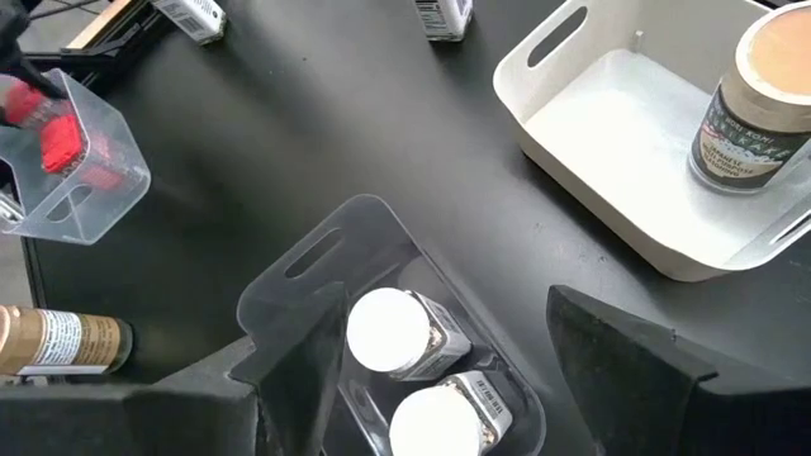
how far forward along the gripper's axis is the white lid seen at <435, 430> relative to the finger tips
Something like 5.4 cm.
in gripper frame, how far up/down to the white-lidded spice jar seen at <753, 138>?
The gripper should go 2.5 cm up.
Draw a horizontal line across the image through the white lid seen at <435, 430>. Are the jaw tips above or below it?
In the image, the jaw tips are above the white lid seen at <435, 430>.
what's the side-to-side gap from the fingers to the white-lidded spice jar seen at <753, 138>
It's 17.2 cm right.
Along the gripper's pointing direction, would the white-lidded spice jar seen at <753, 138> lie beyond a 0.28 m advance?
no
